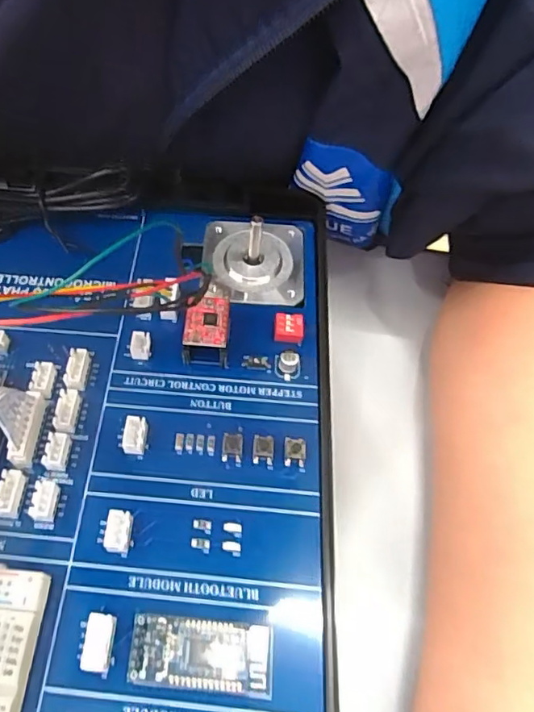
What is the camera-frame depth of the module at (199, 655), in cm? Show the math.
Opposite edges: (130, 648), (271, 662)
Real span parallel to the image plane ≈ 3.9 cm
Span in pixels = √((271 − 130)² + (662 − 648)²) = 142 px
Focal length ≈ 530 px
Distance = focal length × real span / span in pixels = 530 × 3.9 / 142 = 14.6 cm
